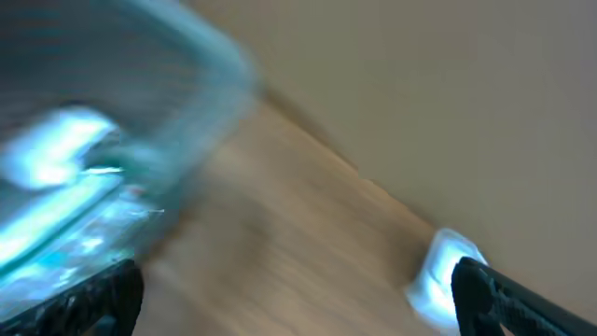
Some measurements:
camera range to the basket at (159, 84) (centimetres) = 56.3
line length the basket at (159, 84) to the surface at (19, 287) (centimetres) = 37.5
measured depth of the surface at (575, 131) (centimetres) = 37.3
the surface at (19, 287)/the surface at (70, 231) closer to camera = surface at (19, 287)
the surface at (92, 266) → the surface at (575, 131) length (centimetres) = 61.4
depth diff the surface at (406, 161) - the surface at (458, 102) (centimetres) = 12.8
